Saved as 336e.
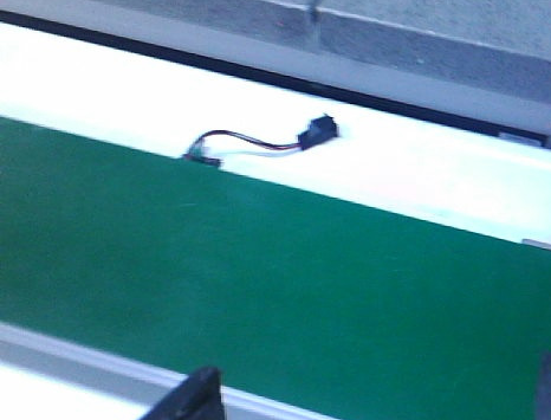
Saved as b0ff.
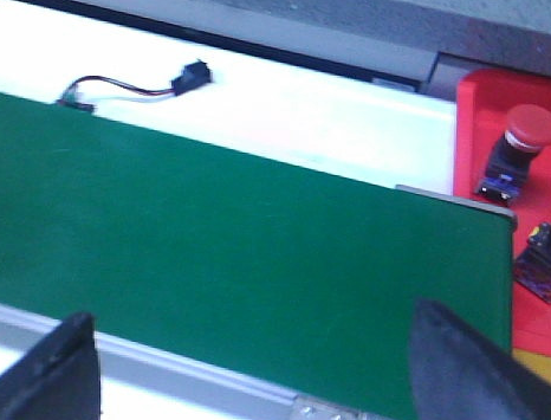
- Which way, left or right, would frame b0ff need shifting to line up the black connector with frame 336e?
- right
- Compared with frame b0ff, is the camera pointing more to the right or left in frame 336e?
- left
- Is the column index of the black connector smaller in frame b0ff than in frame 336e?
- yes
